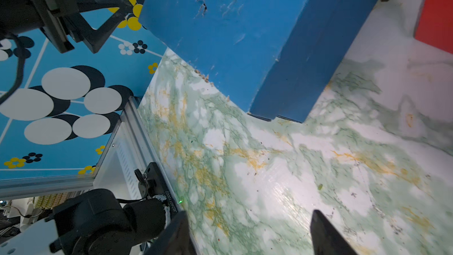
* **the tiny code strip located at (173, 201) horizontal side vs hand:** Left.
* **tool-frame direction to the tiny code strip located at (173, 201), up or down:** Down.
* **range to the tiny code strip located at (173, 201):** 0.355 meters.
